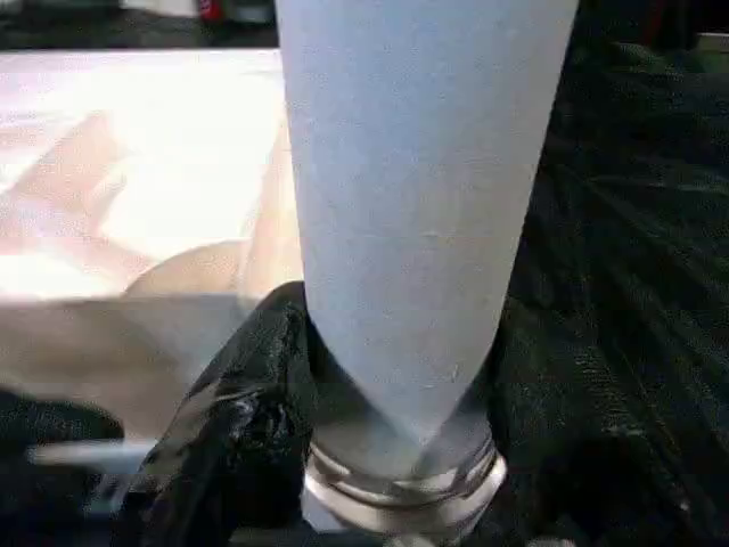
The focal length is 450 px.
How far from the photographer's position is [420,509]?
10.3cm

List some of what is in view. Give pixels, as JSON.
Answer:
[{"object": "leg", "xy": [416, 195]}]
